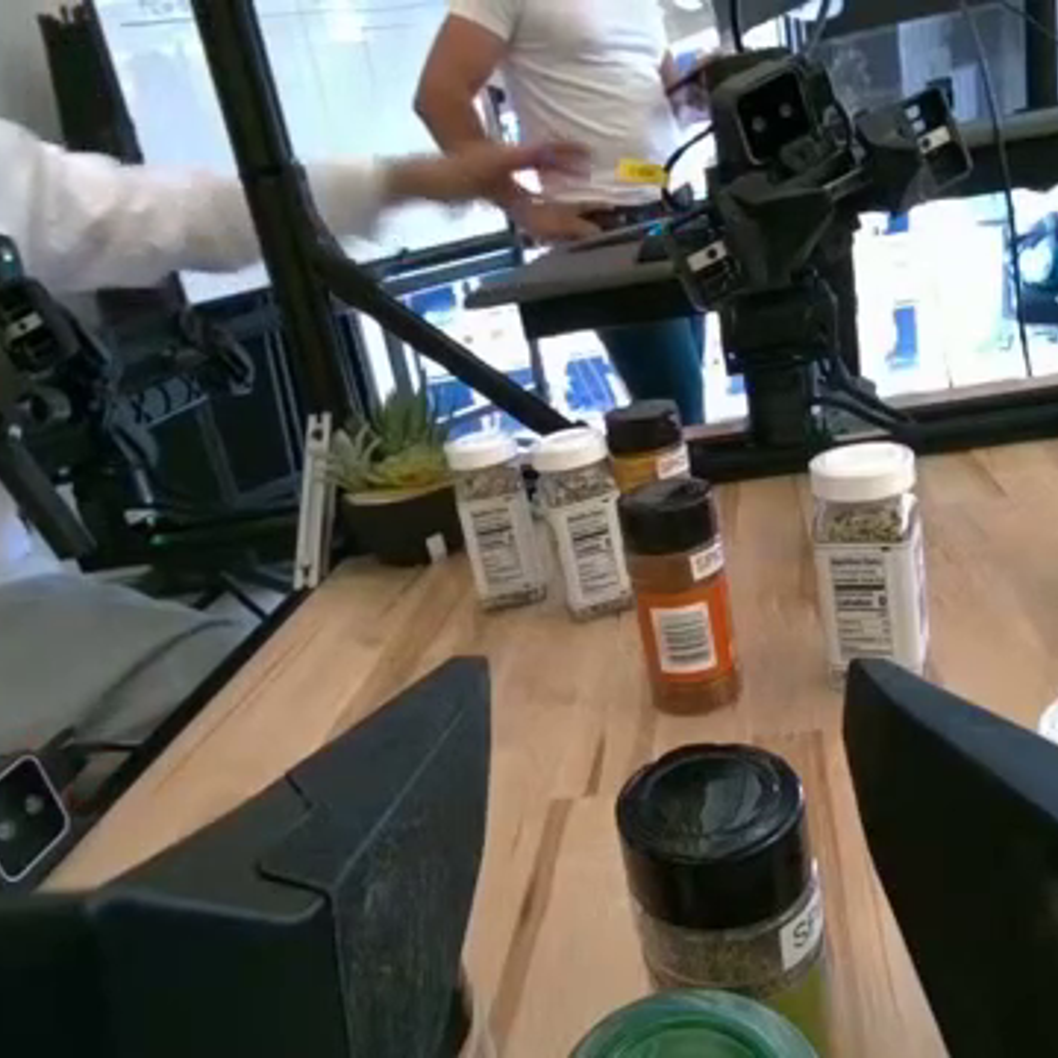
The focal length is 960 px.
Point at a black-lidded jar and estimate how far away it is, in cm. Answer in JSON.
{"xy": [715, 812], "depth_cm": 20.9}
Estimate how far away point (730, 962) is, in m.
0.199
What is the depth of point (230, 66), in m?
0.636
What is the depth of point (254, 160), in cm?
65.9
